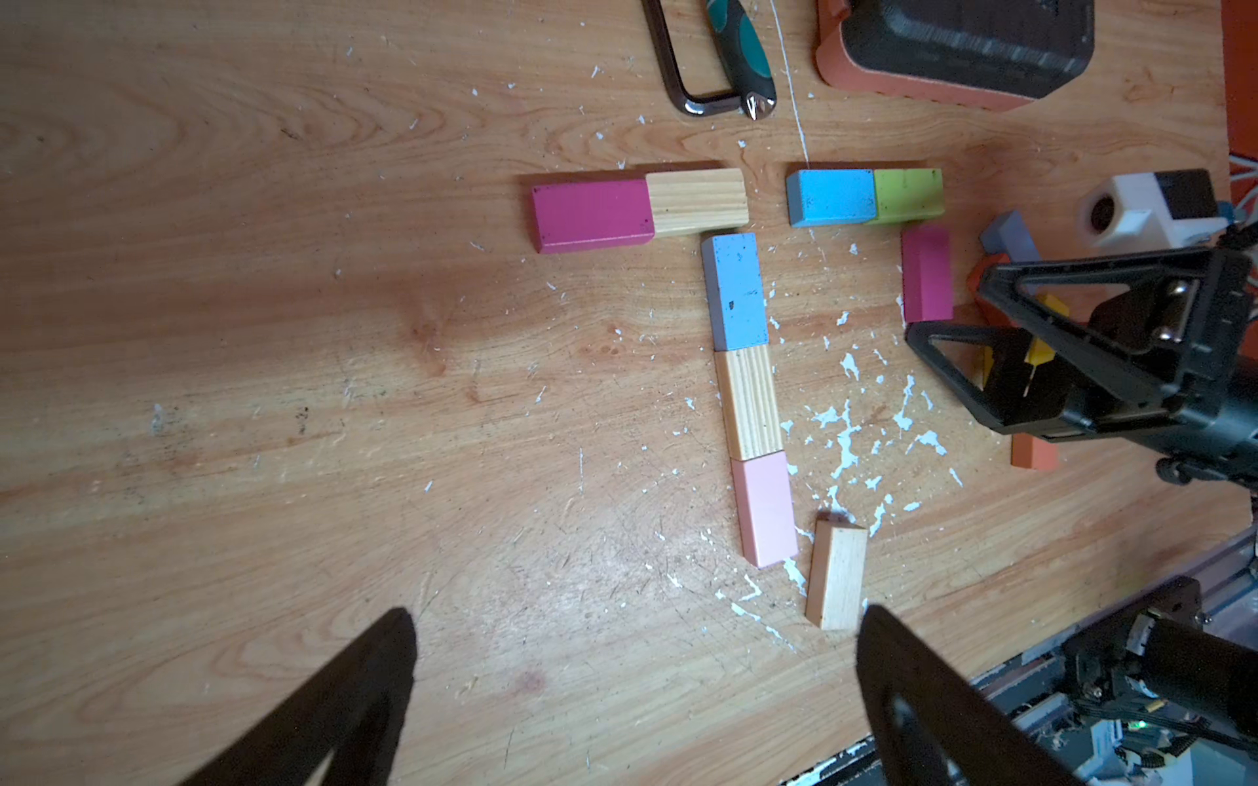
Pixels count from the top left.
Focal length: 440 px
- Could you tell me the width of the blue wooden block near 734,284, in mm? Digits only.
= 32
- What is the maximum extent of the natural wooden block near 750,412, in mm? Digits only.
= 59
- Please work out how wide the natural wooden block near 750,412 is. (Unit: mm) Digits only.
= 32
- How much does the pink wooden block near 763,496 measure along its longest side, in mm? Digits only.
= 60
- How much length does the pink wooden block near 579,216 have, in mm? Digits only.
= 59
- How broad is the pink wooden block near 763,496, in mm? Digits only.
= 34
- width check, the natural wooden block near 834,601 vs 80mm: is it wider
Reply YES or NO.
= NO
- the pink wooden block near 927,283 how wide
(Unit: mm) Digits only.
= 33
